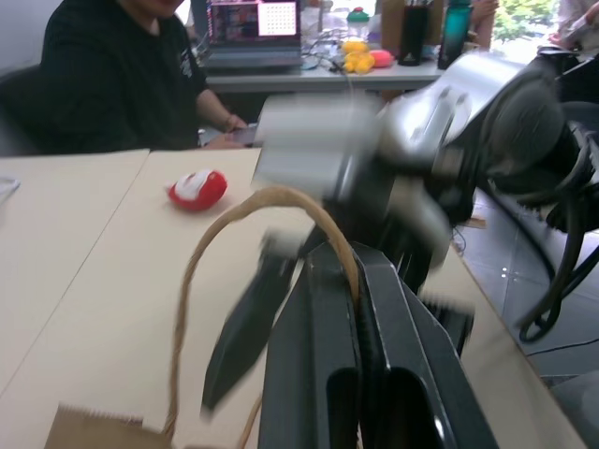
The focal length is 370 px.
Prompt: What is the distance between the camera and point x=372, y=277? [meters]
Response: From the lens, point x=372, y=277 is about 0.072 meters away.

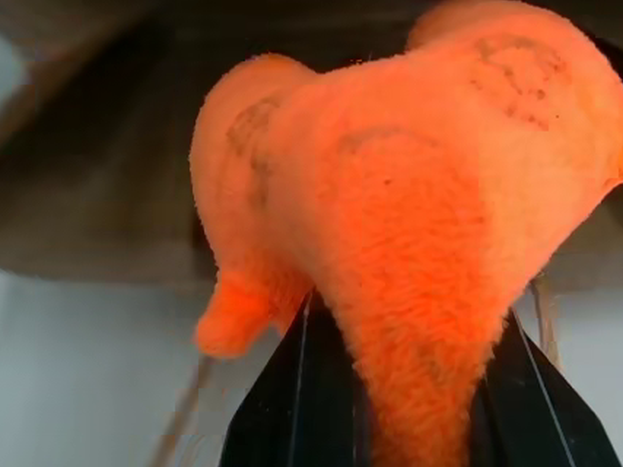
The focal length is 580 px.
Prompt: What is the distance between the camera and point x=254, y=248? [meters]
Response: From the lens, point x=254, y=248 is about 0.102 meters away.

